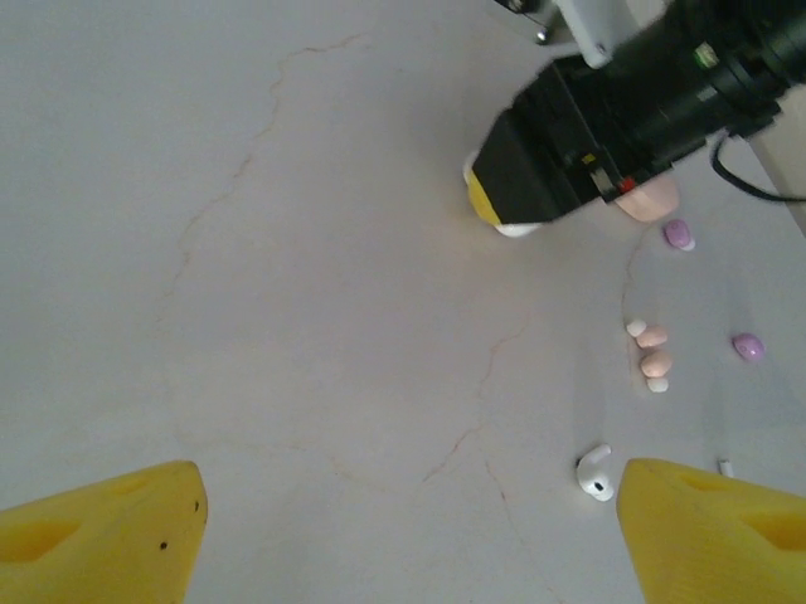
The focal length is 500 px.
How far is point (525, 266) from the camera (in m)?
0.309
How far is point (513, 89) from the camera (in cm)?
37.1
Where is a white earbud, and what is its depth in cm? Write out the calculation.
Position in the image: (595, 472)
Edges: (592, 449), (596, 499)
Size in the image = sqrt((596 - 592)^2 + (499 - 449)^2) = 50 px
Real size: about 2.6 cm
Distance = focal length * real size / size in the image = 500 * 2.6 / 50 = 26.0 cm
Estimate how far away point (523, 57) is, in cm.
39.3
